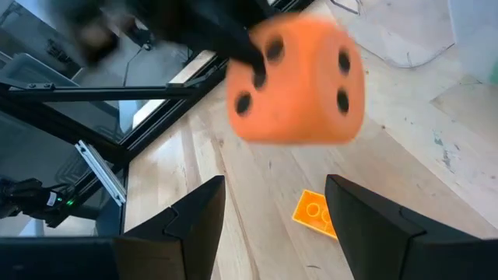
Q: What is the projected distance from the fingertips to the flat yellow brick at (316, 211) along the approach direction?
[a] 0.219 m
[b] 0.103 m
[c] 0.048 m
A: b
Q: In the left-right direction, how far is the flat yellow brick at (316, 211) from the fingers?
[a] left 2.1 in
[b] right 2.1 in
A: b
